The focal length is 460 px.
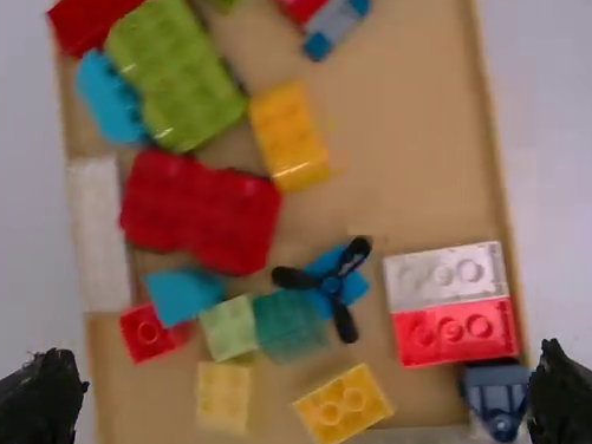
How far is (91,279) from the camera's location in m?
0.298

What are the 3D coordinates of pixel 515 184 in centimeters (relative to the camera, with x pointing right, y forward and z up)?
(12.8, 26.6, 2.2)

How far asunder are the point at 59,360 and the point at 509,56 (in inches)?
10.88

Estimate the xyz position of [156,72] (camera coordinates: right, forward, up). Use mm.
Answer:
(-84, 275, 90)

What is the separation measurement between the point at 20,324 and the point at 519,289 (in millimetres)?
326

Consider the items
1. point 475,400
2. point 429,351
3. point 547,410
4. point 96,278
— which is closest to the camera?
point 547,410

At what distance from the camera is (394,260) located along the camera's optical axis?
267 millimetres

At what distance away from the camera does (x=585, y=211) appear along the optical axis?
26.0 centimetres

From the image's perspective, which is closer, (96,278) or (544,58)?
(544,58)

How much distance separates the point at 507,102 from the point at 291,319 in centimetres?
18.0

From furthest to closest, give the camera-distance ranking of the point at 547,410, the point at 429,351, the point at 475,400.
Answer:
the point at 429,351 → the point at 475,400 → the point at 547,410

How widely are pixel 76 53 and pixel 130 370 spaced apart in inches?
8.21

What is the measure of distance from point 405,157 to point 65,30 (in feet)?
0.756

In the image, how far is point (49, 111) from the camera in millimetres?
319

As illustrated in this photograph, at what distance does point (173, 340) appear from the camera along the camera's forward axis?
0.914 feet

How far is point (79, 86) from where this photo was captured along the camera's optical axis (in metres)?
0.284

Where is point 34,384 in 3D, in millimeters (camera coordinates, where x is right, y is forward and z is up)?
(-45, 80, -28)

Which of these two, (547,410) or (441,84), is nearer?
(547,410)

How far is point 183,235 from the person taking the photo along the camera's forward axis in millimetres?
274

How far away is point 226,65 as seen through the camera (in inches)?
10.93

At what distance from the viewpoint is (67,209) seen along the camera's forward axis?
317mm

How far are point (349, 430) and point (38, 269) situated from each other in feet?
0.765

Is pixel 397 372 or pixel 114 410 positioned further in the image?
pixel 114 410
